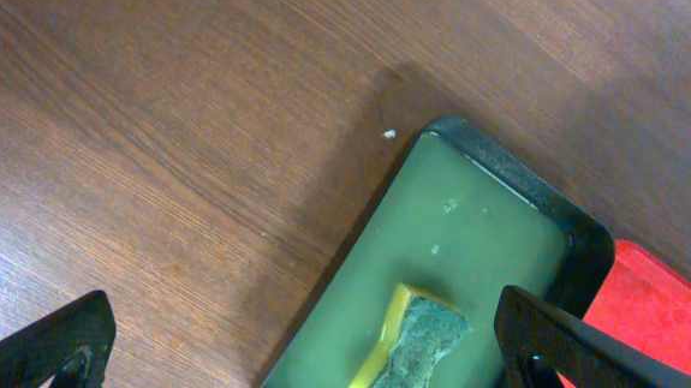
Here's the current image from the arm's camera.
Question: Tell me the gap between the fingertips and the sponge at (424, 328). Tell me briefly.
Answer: The straight-line distance between the gripper tips and the sponge at (424, 328) is 22.8 centimeters.

